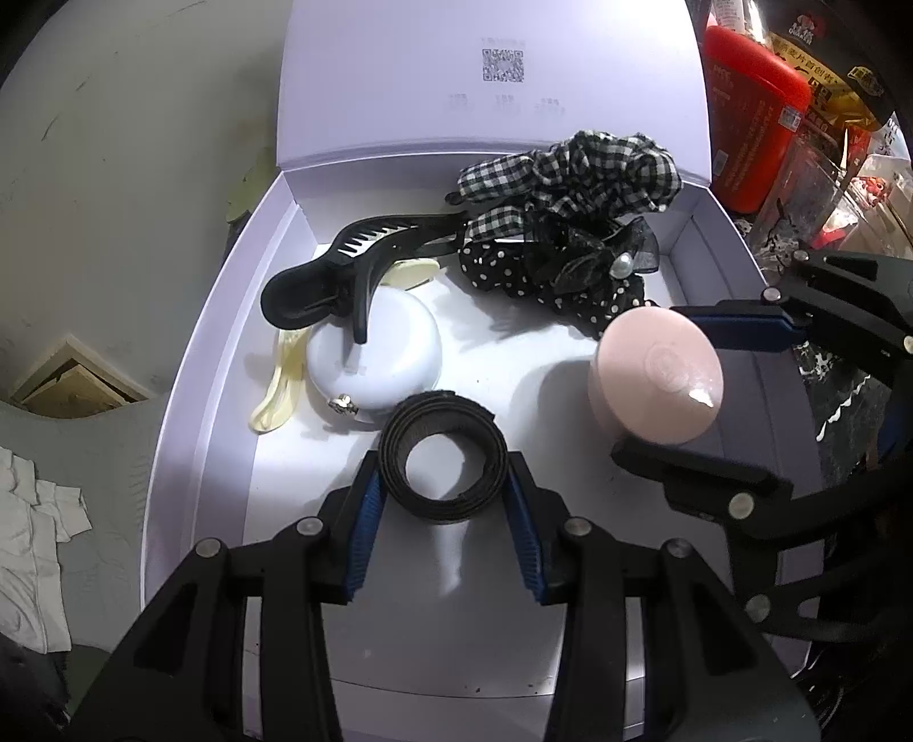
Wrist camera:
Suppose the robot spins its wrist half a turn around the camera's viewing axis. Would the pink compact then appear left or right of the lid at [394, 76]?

left

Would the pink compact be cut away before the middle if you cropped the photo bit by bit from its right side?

yes

